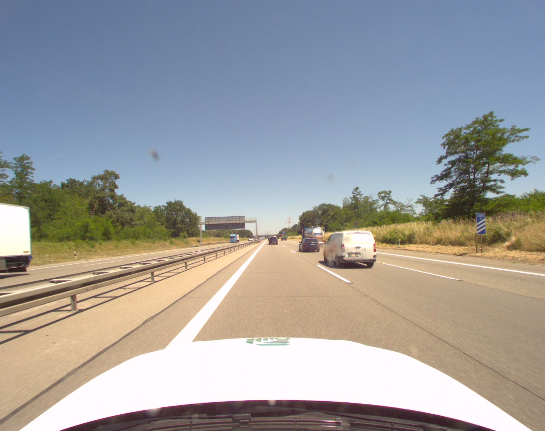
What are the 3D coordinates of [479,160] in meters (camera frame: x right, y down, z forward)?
(24.15, -6.19, 33.19)

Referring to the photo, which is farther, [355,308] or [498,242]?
[498,242]

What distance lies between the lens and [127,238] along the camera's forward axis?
2251 inches

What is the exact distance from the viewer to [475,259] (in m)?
17.1

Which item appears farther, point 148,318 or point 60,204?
point 60,204

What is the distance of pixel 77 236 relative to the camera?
40641 millimetres

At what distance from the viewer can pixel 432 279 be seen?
31.1 ft

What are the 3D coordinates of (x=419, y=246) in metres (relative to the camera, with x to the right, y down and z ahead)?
(14.80, 3.18, 27.83)

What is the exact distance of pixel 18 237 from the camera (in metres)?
15.0

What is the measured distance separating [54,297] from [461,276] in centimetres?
1204

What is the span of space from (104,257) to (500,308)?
4160cm

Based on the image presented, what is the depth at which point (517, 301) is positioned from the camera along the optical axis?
6156 millimetres

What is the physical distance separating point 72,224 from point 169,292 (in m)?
44.0

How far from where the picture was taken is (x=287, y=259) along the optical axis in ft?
61.8

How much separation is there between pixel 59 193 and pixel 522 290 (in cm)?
6182

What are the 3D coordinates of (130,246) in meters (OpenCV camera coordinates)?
(-25.86, 5.56, 48.26)

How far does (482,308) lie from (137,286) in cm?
936

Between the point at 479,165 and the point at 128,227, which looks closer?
the point at 479,165

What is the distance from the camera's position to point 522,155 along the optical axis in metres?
34.2

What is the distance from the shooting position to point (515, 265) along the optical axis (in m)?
13.6

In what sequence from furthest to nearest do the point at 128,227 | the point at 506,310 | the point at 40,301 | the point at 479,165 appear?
the point at 128,227, the point at 479,165, the point at 506,310, the point at 40,301

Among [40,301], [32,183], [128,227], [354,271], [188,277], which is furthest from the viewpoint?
[128,227]

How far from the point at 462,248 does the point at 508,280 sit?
48.7 ft
